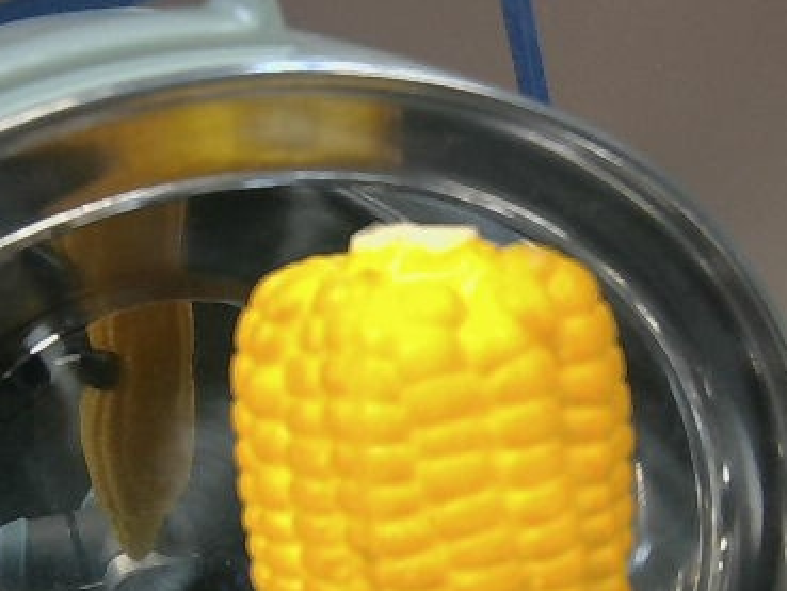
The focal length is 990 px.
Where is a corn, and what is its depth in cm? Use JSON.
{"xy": [436, 434], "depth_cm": 11.5}
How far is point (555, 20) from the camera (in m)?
0.295
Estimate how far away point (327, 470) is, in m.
0.121
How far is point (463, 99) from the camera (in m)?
0.145
